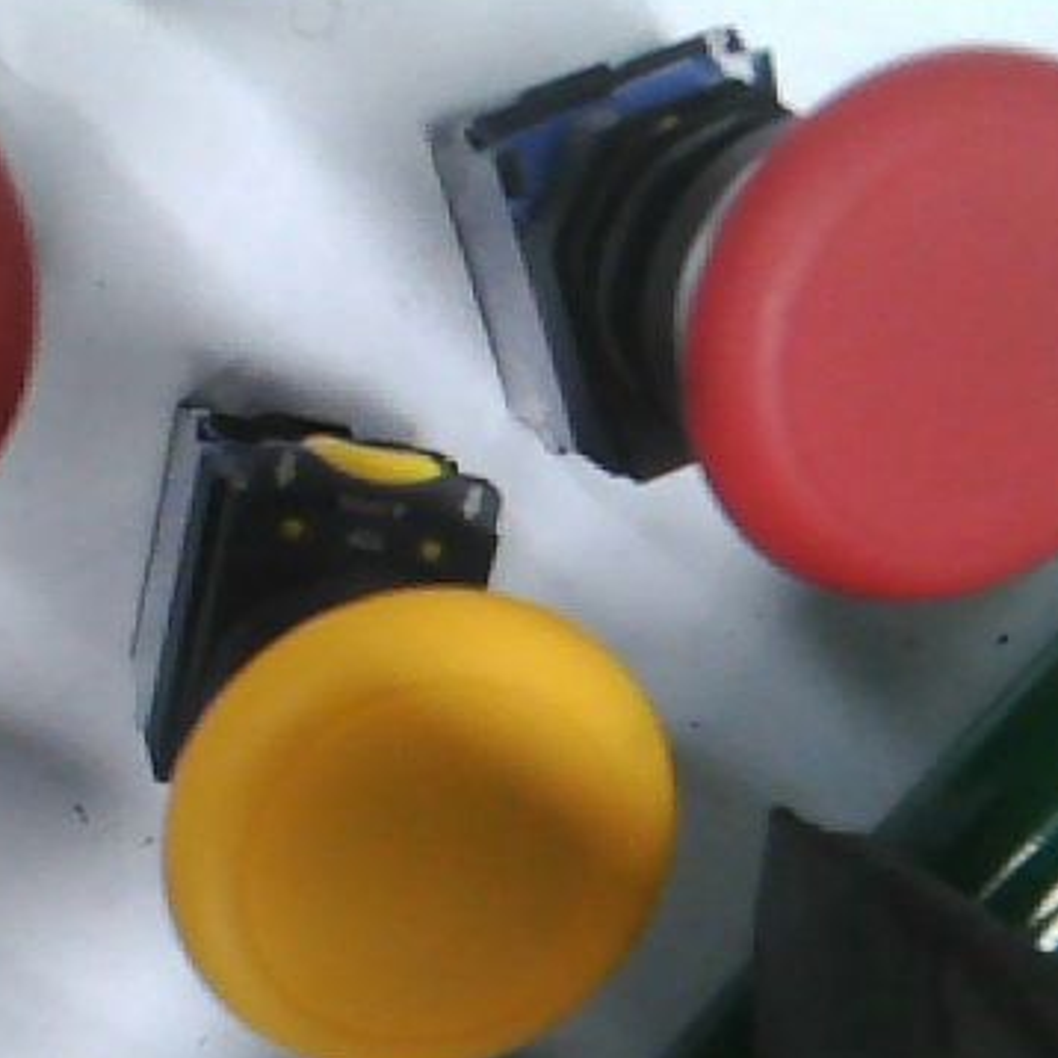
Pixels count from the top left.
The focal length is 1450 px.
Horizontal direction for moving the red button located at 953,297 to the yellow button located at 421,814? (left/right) Left.
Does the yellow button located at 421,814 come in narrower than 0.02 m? No.
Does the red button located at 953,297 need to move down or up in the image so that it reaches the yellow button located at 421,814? Down.
